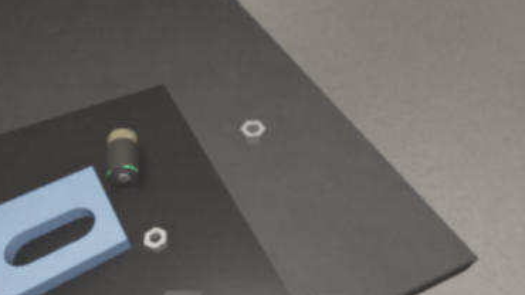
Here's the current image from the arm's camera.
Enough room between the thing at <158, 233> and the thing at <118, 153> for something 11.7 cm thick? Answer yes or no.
no
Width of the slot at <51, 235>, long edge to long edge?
roughly 4.0 cm
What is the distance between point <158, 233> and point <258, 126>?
roughly 17.7 cm
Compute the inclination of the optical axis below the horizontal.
roughly 45°
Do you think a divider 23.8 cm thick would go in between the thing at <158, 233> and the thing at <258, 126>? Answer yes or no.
no
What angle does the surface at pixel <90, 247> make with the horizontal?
roughly 1°
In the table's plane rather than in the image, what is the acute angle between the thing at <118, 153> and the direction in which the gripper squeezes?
roughly 75°
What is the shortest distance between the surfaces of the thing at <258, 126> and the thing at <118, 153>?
roughly 12.2 cm
